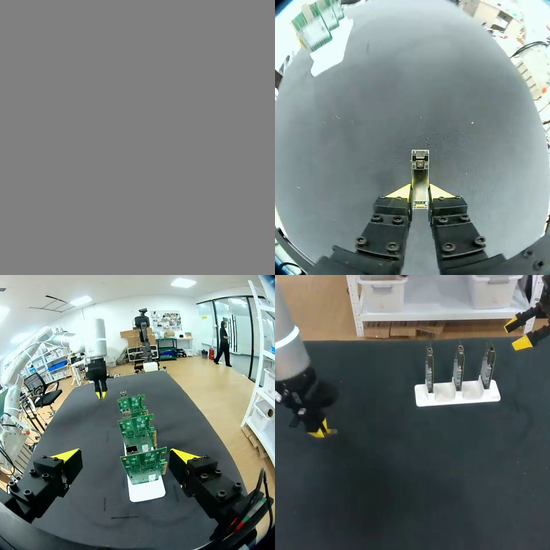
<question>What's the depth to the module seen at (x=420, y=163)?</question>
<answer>approximately 10.6 centimeters</answer>
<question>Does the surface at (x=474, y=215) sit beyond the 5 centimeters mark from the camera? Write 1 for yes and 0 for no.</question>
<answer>1</answer>
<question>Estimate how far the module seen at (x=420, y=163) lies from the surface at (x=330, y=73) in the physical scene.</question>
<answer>approximately 22.0 centimeters</answer>
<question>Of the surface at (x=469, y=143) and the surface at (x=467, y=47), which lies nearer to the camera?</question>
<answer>the surface at (x=469, y=143)</answer>
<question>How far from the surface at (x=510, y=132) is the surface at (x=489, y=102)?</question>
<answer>approximately 5.5 centimeters</answer>
